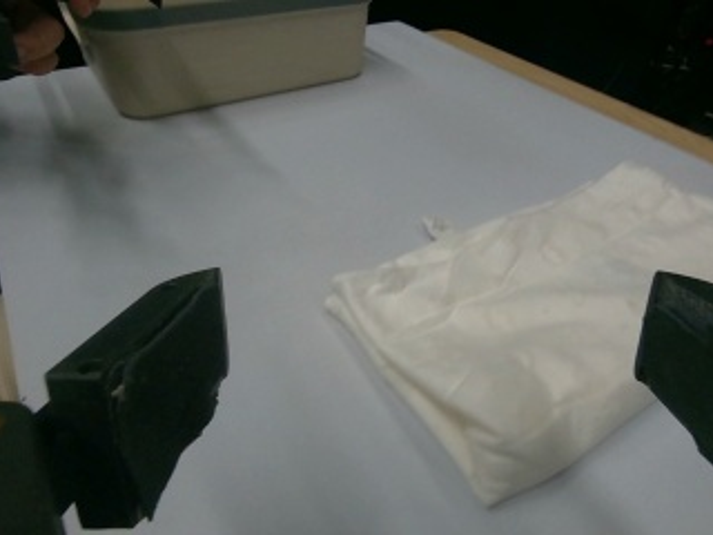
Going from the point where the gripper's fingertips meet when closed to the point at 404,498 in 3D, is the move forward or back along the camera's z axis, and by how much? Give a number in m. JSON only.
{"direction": "forward", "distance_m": 0.078}

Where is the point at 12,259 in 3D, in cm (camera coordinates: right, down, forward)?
(-20.1, -0.5, 29.2)

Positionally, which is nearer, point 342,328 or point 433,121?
point 342,328

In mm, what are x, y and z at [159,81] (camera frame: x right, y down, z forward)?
(-162, -153, 405)

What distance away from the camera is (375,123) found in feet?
1.421

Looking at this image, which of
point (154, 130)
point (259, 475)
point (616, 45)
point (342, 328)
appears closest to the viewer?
point (259, 475)

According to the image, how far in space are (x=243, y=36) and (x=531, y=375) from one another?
0.366 meters

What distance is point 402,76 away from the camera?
0.516 meters

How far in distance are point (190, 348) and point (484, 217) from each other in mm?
280

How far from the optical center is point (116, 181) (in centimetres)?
35.5

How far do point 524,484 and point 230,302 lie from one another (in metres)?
0.171

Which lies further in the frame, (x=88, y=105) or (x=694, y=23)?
(x=694, y=23)

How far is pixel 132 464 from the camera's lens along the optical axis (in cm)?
6.5

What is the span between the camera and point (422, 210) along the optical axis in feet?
1.098

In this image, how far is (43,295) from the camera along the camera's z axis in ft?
0.888

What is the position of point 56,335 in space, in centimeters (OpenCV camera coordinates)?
(-15.0, 3.4, 25.0)

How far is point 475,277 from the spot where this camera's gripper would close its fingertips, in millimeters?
162

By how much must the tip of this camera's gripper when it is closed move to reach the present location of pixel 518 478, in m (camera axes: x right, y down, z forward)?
(0.047, 0.072, 0.070)

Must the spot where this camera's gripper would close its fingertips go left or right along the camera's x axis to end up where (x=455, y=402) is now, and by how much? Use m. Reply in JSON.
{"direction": "right", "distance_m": 0.024}

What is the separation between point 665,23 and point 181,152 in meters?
1.632

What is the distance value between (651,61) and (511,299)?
5.301 feet

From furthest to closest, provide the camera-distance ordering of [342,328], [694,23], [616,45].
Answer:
[694,23] > [616,45] > [342,328]

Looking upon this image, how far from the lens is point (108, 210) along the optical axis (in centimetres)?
32.9

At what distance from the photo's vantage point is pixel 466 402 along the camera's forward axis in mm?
186

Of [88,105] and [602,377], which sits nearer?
[602,377]

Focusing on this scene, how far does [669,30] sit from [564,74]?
375 mm

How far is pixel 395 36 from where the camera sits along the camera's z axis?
61.5cm
